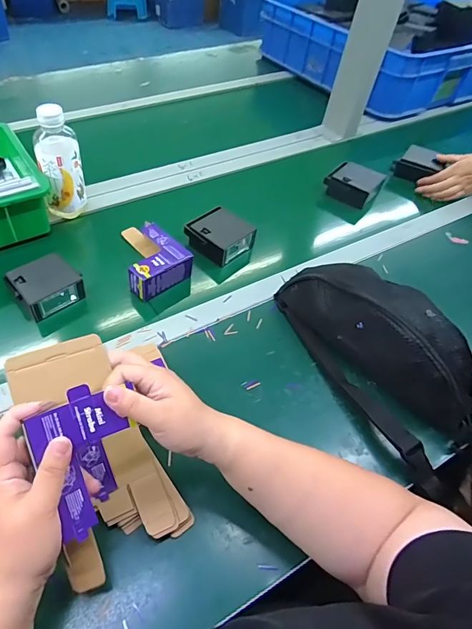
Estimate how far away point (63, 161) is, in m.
0.660
